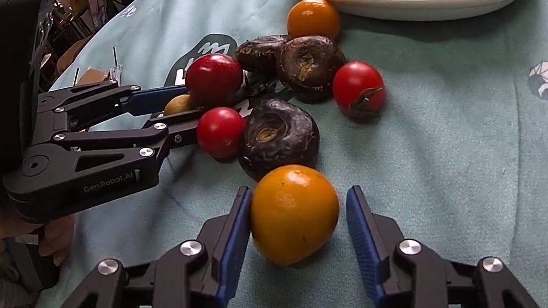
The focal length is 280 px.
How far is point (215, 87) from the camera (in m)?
0.171
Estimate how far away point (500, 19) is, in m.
0.171
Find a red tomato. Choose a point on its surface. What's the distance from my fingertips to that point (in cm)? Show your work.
Where the fingertips would meet: pixel (303, 200), depth: about 12.9 cm
Red tomato: pixel (221, 126), depth: about 15.4 cm
Ahead = object depth - fingertip depth = 15.4 - 12.9 = 2.5 cm
Right of the fingertips: about -4.6 cm
Down from the fingertips: about -3.5 cm
Total distance = sqrt(ahead^2 + right^2 + down^2) = sqrt(2.5^2 + (-4.6)^2 + (-3.5)^2) = 6.3 cm
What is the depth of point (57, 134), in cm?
10.8
